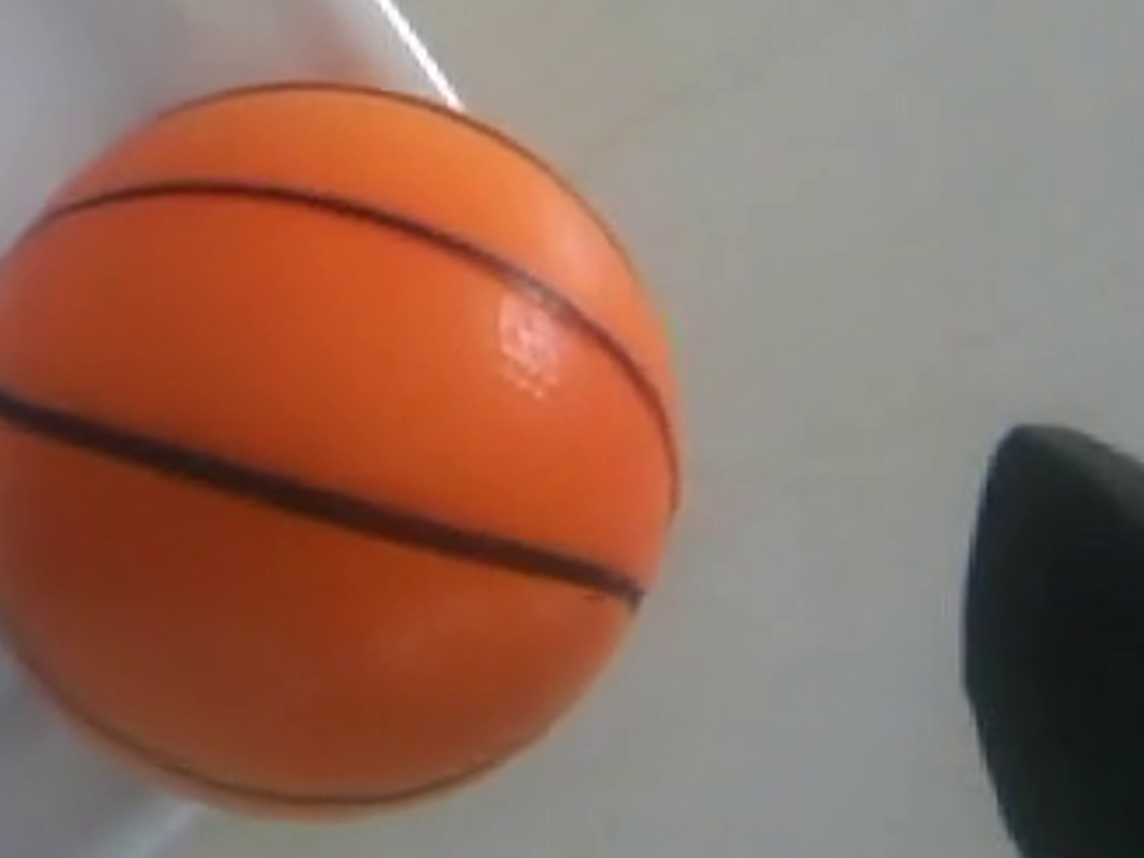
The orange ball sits 11.8 centimeters from the camera.
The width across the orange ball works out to 5.4 centimeters.
